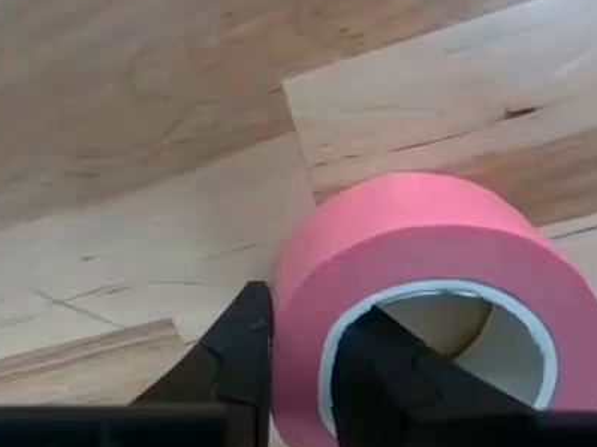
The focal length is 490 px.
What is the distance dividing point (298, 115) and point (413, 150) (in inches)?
0.95

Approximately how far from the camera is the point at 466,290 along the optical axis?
3.30 inches

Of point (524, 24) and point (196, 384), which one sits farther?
point (524, 24)

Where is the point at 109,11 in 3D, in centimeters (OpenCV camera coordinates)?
(-3.4, -3.9, 8.5)

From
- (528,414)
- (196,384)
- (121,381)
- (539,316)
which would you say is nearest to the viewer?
(528,414)

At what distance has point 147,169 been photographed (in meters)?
0.099

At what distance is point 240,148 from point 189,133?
11 millimetres

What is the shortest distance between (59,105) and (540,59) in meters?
0.092

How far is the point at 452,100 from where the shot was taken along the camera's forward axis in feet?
0.313

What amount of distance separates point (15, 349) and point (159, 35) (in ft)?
0.292

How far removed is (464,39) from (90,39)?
69 mm

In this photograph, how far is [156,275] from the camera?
4.35 inches

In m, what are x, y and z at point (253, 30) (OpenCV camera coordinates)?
(-0.008, -0.035, 0.088)

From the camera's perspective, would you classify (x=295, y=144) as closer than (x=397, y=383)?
No

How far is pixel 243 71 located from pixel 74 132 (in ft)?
0.121

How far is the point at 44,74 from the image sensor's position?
89 mm

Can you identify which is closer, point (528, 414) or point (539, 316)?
point (528, 414)

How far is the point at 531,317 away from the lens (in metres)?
0.087

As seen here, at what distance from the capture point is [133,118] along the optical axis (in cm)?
9.4

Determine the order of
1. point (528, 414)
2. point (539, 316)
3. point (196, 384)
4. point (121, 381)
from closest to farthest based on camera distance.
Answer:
point (528, 414) → point (196, 384) → point (539, 316) → point (121, 381)

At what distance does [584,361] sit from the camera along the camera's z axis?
9.1 centimetres

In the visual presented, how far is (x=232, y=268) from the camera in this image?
0.110 meters

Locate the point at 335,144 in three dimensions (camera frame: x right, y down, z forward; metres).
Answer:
(0.007, -0.016, 0.098)
